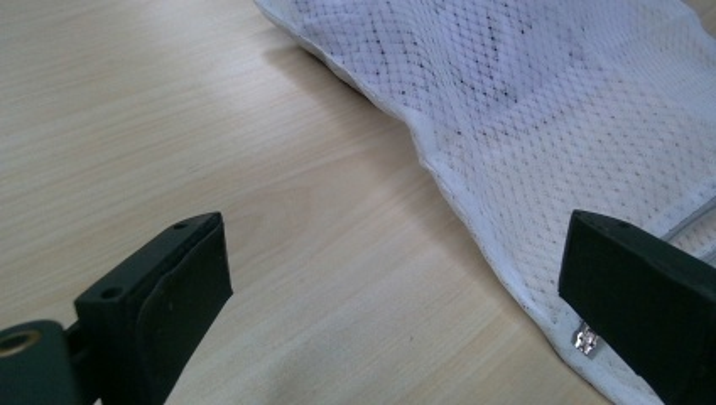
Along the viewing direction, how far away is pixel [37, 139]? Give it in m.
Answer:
0.205 m.
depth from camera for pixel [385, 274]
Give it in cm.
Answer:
17.5 cm.
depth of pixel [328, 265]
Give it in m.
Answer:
0.175 m.
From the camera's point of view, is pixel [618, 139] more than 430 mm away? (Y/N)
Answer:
N.
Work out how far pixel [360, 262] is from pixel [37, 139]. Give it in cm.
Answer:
19.5 cm.
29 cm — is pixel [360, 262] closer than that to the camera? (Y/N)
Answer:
Y.
